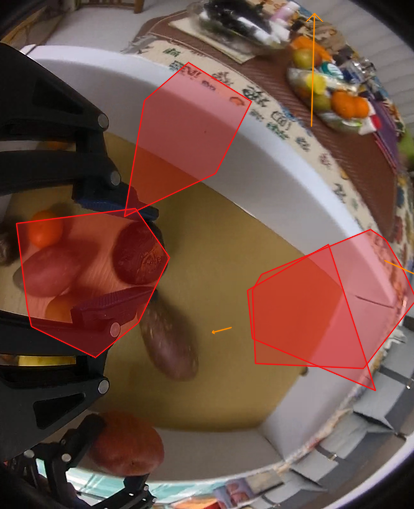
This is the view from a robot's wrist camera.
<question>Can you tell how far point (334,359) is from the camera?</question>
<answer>21.1 centimetres</answer>
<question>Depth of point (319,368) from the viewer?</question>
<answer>22.3 centimetres</answer>
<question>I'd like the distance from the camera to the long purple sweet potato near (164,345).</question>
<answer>14.3 centimetres</answer>
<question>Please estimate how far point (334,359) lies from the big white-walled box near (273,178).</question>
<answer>27.5 centimetres</answer>
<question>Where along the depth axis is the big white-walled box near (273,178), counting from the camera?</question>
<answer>10.6 centimetres</answer>
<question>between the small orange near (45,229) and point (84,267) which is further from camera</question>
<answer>Point (84,267)</answer>
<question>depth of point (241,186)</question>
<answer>14.0 centimetres</answer>
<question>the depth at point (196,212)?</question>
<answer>17.2 centimetres</answer>
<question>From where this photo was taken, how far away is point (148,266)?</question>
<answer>10.1 centimetres</answer>
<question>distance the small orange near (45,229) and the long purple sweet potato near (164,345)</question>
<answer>13.2 centimetres</answer>
